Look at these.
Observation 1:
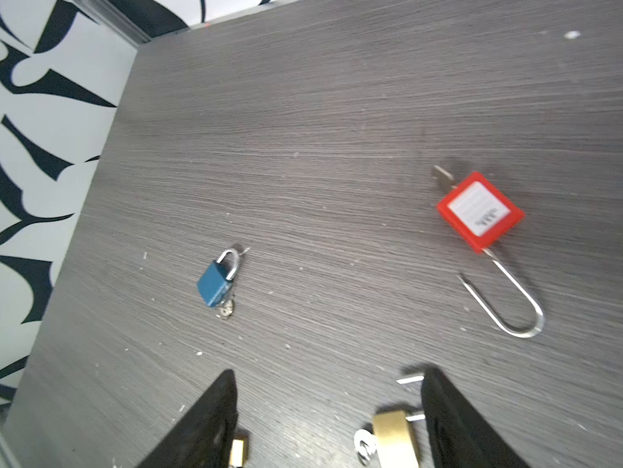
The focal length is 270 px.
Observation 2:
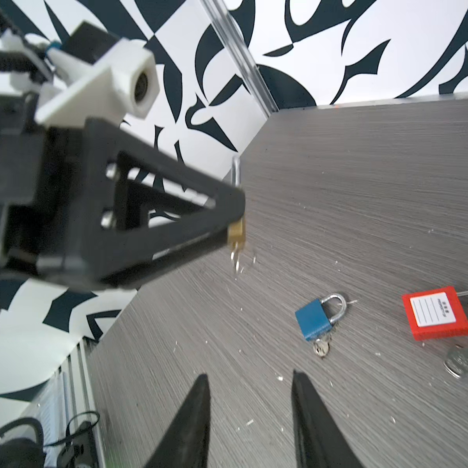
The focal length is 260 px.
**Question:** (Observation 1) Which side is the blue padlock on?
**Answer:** left

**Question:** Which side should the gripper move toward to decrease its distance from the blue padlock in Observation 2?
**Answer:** right

